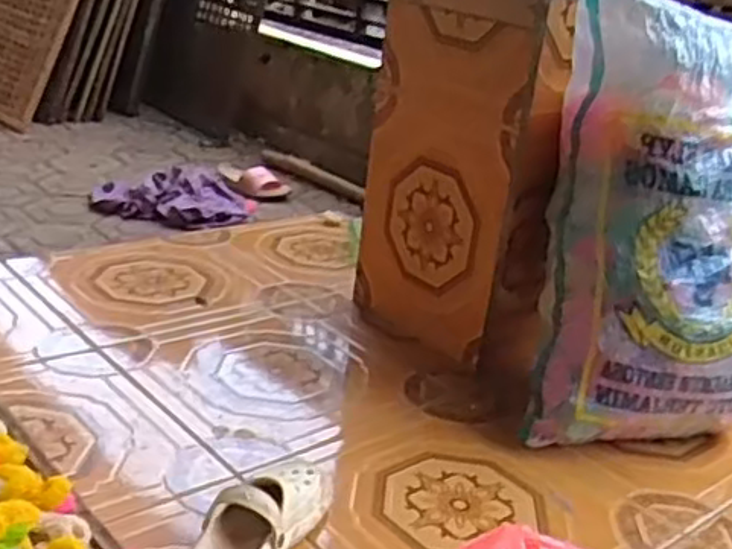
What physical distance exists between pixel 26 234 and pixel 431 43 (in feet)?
3.916

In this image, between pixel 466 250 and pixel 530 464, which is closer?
pixel 530 464

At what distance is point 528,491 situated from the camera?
116.5 cm

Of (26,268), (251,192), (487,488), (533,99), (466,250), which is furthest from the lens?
(251,192)

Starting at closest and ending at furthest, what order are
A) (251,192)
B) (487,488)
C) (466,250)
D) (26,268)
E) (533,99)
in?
(487,488), (533,99), (466,250), (26,268), (251,192)

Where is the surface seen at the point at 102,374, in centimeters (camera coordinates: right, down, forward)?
(-39.5, 15.1, 136.3)

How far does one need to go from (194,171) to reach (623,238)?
1.544 metres

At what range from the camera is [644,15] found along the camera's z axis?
1.204m

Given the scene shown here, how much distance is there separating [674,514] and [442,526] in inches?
12.34

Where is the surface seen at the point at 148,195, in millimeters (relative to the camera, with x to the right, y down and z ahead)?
(-568, -207, 2369)

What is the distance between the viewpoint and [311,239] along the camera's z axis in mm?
2008

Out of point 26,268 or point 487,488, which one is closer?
point 487,488

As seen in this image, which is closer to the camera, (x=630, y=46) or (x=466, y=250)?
(x=630, y=46)

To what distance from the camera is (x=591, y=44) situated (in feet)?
4.168

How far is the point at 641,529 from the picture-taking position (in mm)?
1121

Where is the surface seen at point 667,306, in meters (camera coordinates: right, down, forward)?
(0.408, 0.043, 1.212)

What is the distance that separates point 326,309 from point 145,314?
12.96 inches

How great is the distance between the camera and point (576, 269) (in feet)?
4.150

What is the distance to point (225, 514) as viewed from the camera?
1004 millimetres

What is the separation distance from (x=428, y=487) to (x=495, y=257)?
406mm

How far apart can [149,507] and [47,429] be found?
0.223 metres

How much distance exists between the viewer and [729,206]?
124.8 cm

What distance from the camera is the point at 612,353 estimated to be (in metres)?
1.220
